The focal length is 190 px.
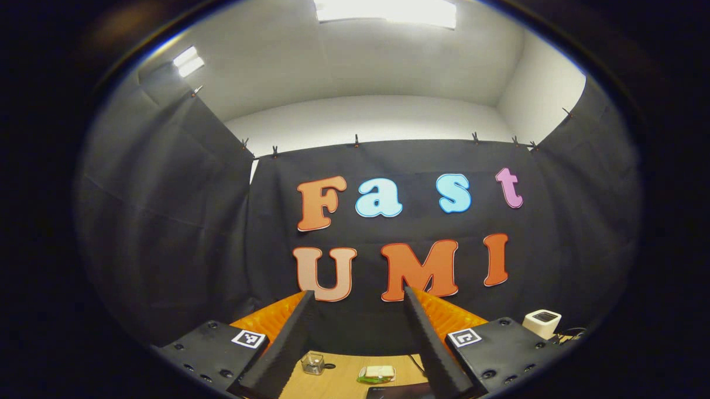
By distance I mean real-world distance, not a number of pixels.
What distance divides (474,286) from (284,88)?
85.07 inches

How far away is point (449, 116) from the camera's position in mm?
1341

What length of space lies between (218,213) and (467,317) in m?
0.871

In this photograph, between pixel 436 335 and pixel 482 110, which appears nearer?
pixel 436 335

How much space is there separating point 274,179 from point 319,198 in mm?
308

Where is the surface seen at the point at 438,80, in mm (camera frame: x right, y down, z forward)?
(787, -1294, 1273)

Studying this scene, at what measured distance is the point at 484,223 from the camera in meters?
0.615

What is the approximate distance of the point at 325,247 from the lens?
0.713 metres

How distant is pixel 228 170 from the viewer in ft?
2.431

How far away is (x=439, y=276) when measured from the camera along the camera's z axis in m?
0.582

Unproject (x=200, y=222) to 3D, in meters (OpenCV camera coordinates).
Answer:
(-0.608, 0.093, 0.535)

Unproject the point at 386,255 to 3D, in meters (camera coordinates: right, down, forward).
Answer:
(0.115, 0.237, 0.650)

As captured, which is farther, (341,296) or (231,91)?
(231,91)

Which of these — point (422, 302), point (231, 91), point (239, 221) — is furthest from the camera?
point (231, 91)

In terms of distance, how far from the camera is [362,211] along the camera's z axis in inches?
28.93

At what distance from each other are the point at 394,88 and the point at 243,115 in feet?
5.496

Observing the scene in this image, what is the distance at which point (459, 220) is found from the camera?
2.105ft

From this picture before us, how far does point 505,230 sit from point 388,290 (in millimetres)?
567

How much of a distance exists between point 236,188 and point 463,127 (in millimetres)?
1722

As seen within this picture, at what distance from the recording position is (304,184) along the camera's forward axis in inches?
33.11

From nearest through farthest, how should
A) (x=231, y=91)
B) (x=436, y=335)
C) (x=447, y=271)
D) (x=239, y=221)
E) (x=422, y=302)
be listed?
1. (x=436, y=335)
2. (x=422, y=302)
3. (x=447, y=271)
4. (x=239, y=221)
5. (x=231, y=91)

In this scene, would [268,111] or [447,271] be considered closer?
[447,271]

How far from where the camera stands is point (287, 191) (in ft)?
2.776
